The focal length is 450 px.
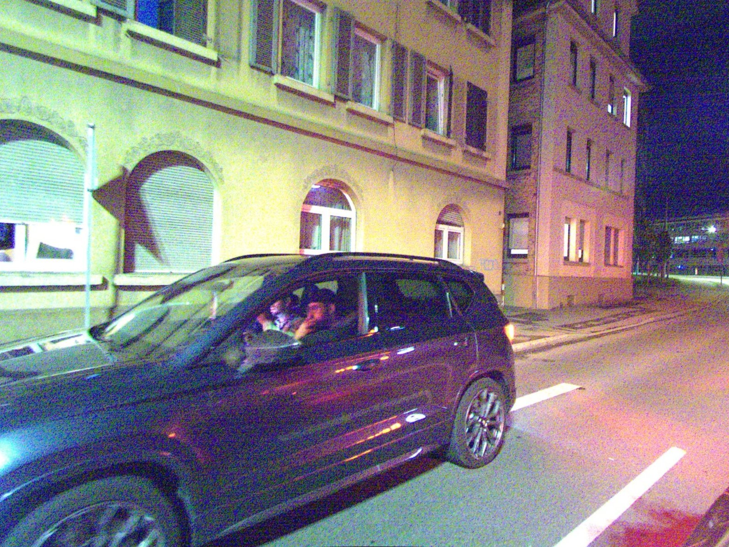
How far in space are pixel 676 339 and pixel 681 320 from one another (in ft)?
15.4

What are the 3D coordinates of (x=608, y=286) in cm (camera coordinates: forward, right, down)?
(1904, 1041, 53)

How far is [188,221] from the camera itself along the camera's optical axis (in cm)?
726

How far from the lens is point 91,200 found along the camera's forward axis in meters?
5.84

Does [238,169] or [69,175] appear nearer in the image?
[69,175]

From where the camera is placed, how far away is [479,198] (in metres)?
12.4

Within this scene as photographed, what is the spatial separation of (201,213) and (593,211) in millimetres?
15886

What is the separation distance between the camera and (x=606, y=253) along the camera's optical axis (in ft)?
62.1

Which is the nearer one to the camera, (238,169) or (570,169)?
(238,169)

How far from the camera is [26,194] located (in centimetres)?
585

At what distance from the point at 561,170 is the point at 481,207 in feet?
16.9

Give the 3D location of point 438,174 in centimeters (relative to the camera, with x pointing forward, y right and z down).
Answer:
(1112, 185, -236)

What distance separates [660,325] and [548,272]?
3.80 metres

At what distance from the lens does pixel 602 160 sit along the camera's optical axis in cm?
1819

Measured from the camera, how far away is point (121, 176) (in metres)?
6.35

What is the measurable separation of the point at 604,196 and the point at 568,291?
505 centimetres

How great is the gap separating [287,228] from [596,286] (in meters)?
14.6

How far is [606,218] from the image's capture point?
18853 mm

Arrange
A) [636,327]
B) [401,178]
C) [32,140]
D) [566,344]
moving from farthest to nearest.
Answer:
[636,327]
[401,178]
[566,344]
[32,140]

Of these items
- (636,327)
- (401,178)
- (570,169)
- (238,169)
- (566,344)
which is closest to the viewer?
(238,169)

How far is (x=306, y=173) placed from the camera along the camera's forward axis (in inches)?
333

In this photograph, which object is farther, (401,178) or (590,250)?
(590,250)

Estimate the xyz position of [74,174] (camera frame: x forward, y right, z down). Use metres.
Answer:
(6.16, -3.90, -1.28)
